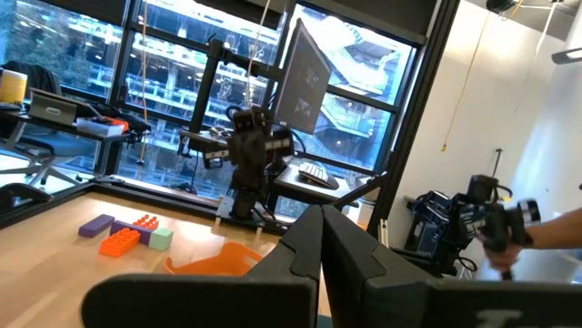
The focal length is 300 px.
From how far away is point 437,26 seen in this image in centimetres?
73.0

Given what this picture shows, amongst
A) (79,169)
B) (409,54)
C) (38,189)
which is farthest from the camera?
(409,54)

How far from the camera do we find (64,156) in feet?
8.668

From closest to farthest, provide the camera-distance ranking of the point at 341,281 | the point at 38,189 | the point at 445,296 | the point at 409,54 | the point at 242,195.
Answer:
the point at 445,296, the point at 341,281, the point at 38,189, the point at 242,195, the point at 409,54

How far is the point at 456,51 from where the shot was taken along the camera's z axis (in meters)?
2.909

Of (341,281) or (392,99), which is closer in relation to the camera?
(341,281)

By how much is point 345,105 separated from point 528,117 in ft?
6.408

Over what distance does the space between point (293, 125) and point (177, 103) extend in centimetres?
255.2

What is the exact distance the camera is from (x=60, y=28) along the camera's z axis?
122.01 inches

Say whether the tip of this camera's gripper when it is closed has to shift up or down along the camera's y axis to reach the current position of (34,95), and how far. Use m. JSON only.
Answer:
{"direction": "up", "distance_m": 0.440}

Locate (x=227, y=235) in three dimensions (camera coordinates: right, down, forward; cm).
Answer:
(-15.3, 15.9, 68.3)

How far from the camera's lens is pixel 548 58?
118.87 inches

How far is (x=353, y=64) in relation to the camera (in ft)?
11.439

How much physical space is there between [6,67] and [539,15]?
4.913m

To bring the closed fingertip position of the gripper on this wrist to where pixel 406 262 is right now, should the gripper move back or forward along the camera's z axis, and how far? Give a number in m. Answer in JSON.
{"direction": "back", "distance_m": 0.046}

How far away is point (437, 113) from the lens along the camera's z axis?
2981 mm

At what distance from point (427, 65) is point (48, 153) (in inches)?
120.60

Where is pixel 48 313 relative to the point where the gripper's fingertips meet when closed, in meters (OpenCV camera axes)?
(-0.296, 0.152, 0.230)

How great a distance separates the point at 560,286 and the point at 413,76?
3731 millimetres

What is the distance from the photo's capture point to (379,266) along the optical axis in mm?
62

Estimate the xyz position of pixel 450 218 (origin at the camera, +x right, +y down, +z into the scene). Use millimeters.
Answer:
(447, 146, 832)

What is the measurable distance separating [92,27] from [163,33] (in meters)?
0.726

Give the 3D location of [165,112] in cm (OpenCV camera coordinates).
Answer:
(-147.2, -62.4, 337.4)

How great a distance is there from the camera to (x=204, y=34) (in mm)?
3324

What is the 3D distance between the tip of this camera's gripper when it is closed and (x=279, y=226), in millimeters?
686

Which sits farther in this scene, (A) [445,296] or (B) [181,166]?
(B) [181,166]
